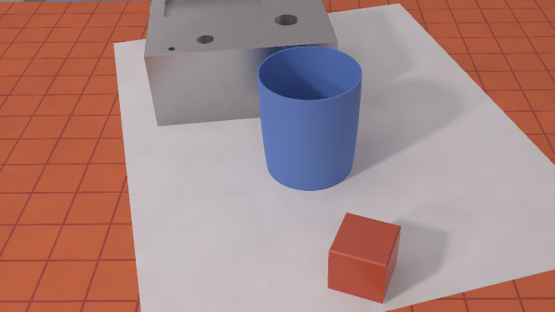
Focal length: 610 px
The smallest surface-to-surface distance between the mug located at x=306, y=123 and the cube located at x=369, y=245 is 6.4 centimetres.
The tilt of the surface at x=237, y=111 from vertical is 0°.
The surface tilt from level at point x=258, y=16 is 0°.
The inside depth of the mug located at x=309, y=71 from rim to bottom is 8.5 centimetres.
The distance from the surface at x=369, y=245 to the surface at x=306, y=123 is 10.5 centimetres.
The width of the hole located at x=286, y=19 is 2.2 centimetres.
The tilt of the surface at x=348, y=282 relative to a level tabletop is 90°.
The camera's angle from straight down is 51°.
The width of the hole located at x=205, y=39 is 1.5 centimetres.
